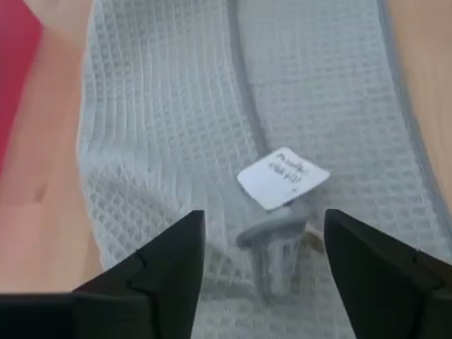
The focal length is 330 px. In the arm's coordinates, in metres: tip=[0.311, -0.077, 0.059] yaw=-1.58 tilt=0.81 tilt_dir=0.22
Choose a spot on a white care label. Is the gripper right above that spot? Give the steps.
White care label: pixel (282, 176)
Going straight down, the gripper lands at: (285, 256)
Error right in the picture ≈ 0.001 m
Error up in the picture ≈ 0.045 m
Picture right, in the arm's axes = (cos(yaw), sin(yaw)) = (cos(-1.58), sin(-1.58)) = (-0.009, -1.000)
Picture up, in the arm's axes = (-sin(yaw), cos(yaw)) = (1.000, -0.009)
Move = error right * picture right + error up * picture up = 0.001 * (-0.009, -1.000) + 0.045 * (1.000, -0.009) = (0.045, -0.001) m
New position = tip + move = (0.311, -0.077) + (0.045, -0.001) = (0.356, -0.078) m
Distance to move = sqrt(0.045^2 + (-0.001)^2) = 0.045 m
Lined up (within 0.02 m)? 0.045 >= 0.02, so no
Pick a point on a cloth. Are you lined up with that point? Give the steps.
Cloth: pixel (237, 70)
Going straight down, the gripper lands at: (285, 256)
Error right in the picture ≈ -0.025 m
Error up in the picture ≈ 0.129 m
Picture right, in the arm's axes = (cos(yaw), sin(yaw)) = (cos(-1.58), sin(-1.58)) = (-0.009, -1.000)
Picture up, in the arm's axes = (-sin(yaw), cos(yaw)) = (1.000, -0.009)
Move = error right * picture right + error up * picture up = -0.025 * (-0.009, -1.000) + 0.129 * (1.000, -0.009) = (0.129, 0.024) m
New position = tip + move = (0.311, -0.077) + (0.129, 0.024) = (0.440, -0.053) m
Distance to move = sqrt(0.129^2 + 0.024^2) = 0.131 m
Lined up (within 0.02 m)? 0.131 >= 0.02, so no
